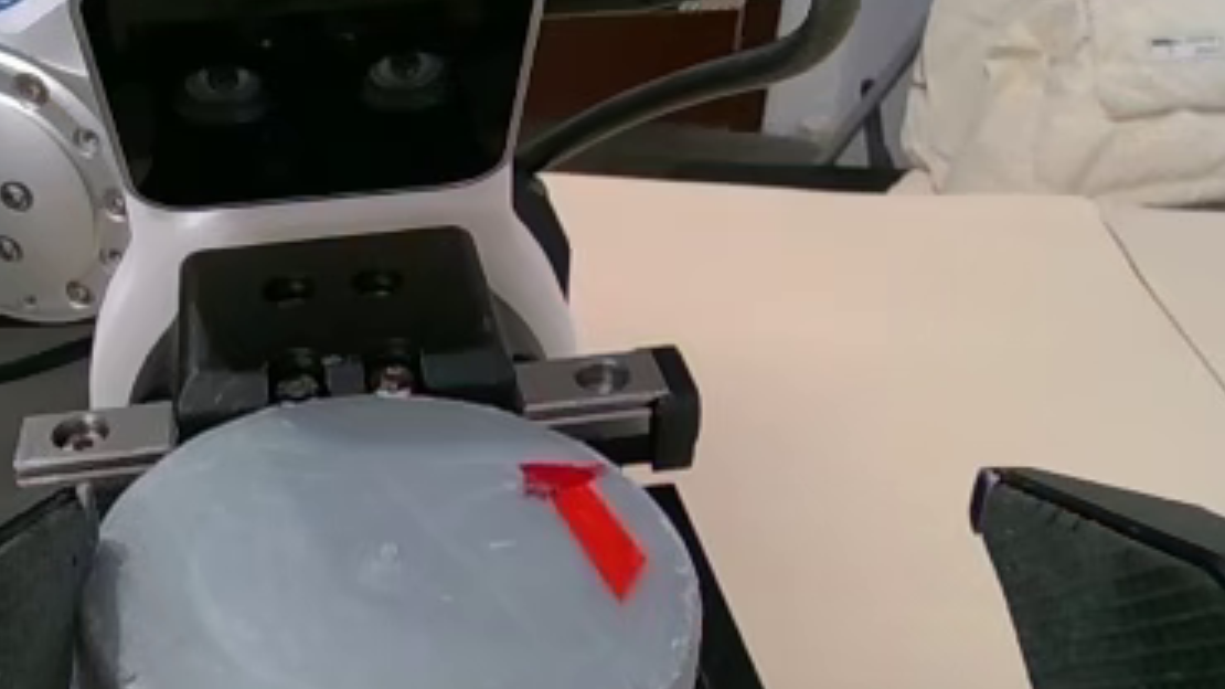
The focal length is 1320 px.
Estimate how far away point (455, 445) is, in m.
0.111
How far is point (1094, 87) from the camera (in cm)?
98.7
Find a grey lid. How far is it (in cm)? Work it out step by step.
Pixel: (372, 680)
Opposite edges: (84, 645), (696, 645)
Size in the image = 696 − 84 = 612 px
Actual size ≈ 4.3 cm
Distance from the camera = focal length × actual size / size in the image = 1320 × 4.3 / 612 = 9.3 cm
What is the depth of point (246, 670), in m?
0.090
